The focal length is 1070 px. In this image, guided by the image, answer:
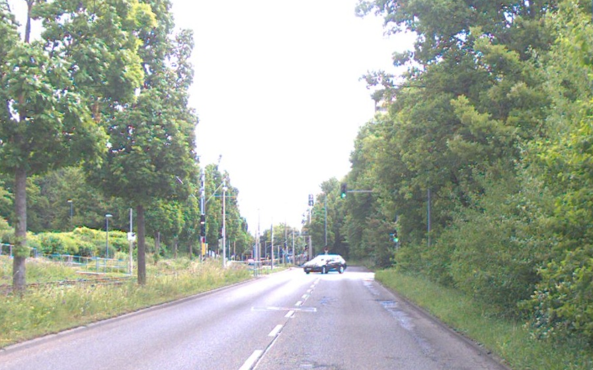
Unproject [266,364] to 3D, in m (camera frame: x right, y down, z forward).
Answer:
(-0.42, 2.42, 15.02)

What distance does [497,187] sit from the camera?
22.2 metres

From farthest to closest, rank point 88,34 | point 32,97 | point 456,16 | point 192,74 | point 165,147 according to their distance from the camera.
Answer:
point 192,74, point 165,147, point 456,16, point 88,34, point 32,97

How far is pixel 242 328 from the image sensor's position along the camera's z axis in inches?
871

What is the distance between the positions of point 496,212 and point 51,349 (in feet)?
28.7

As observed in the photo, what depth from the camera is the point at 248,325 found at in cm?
2320

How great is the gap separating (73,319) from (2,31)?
5504 millimetres

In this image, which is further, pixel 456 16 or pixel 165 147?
pixel 165 147

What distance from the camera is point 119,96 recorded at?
22.2 m

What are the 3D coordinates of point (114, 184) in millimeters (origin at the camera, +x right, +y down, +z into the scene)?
(-5871, 3, 35048)

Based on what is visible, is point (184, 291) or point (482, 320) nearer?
point (482, 320)

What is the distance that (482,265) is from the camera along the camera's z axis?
2277cm

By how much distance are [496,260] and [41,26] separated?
405 inches

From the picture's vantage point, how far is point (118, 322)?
76.3 feet

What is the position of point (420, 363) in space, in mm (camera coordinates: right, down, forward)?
(1783, 2462, 15243)

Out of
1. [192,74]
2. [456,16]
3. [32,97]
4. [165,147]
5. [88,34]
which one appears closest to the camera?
[32,97]

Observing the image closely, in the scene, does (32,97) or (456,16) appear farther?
(456,16)

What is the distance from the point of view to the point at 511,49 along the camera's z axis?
2739cm

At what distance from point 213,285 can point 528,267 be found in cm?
2871

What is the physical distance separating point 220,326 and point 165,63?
13.0 m

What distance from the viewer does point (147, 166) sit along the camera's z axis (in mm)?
32504

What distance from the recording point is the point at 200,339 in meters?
19.3

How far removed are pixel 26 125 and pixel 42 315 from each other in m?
3.53
